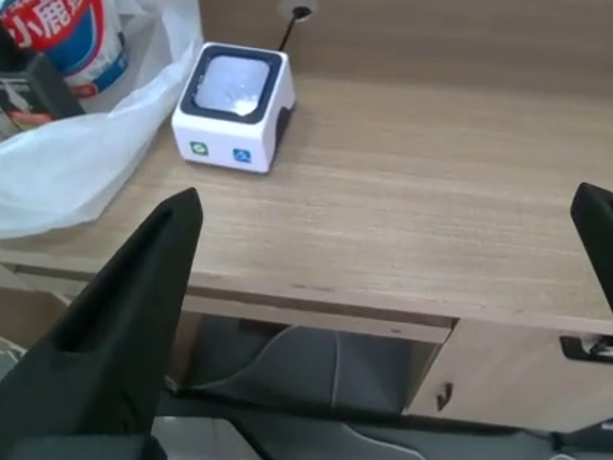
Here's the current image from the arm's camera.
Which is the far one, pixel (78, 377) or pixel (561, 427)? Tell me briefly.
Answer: Pixel (561, 427) is the farther one.
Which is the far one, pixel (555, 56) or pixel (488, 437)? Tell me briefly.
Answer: Pixel (488, 437) is the farther one.
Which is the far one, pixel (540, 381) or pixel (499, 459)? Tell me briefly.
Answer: Pixel (499, 459) is the farther one.
